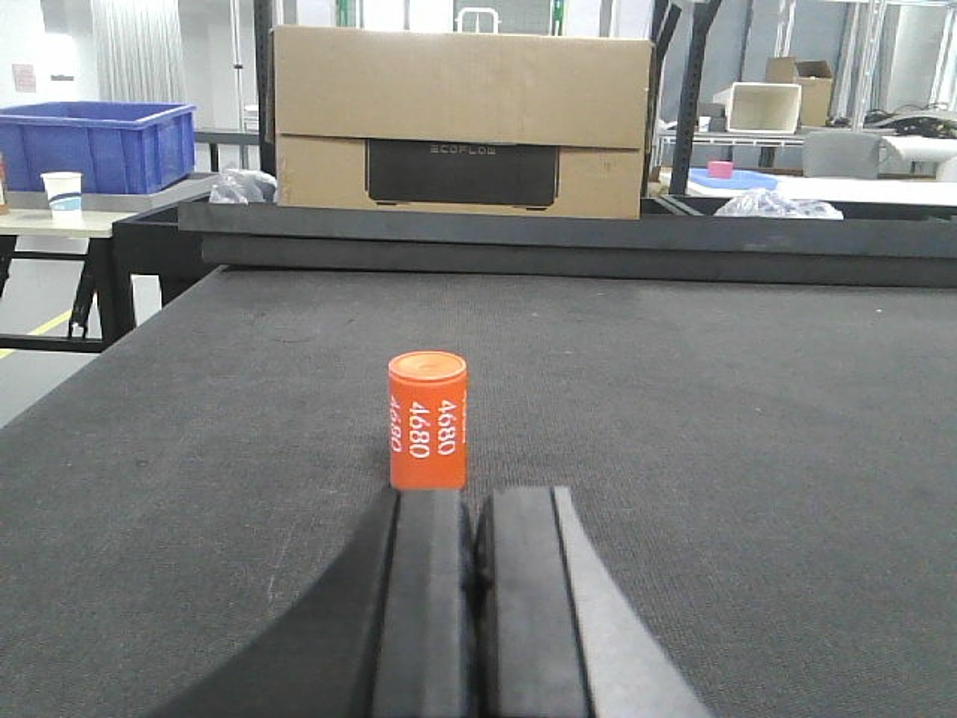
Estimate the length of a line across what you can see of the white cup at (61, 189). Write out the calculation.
True size ≈ 7.4 cm
Opposite edges: (61, 172), (61, 216)
Size in pixels = 216 - 172 = 44 px
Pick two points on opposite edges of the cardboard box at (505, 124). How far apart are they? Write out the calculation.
True size ≈ 45.0 cm
Opposite edges: (275, 115), (644, 130)
Size in pixels = √((644 - 275)² + (130 - 115)²) = 369 px
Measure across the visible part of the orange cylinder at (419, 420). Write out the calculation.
True size ≈ 4.4 cm
Opposite edges: (391, 420), (465, 420)
Size in pixels = 465 - 391 = 74 px
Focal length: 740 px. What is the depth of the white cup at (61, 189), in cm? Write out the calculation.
Depth = focal length · true size / size in pixels = 740 · 7.4 / 44 = 124.5 cm
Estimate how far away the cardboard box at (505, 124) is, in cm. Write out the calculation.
Depth = focal length · true size / size in pixels = 740 · 45.0 / 369 = 90.2 cm
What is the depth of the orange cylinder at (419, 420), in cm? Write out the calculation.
Depth = focal length · true size / size in pixels = 740 · 4.4 / 74 = 44.0 cm
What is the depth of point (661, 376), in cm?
62.1
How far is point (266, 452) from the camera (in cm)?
48.3
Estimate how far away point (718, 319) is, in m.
0.776
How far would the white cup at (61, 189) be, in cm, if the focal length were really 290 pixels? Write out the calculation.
Depth = focal length · true size / size in pixels = 290 · 7.4 / 44 = 48.8 cm
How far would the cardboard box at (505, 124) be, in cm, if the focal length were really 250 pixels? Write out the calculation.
Depth = focal length · true size / size in pixels = 250 · 45.0 / 369 = 30.5 cm
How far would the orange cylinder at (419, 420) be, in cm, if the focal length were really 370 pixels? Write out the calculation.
Depth = focal length · true size / size in pixels = 370 · 4.4 / 74 = 22.0 cm
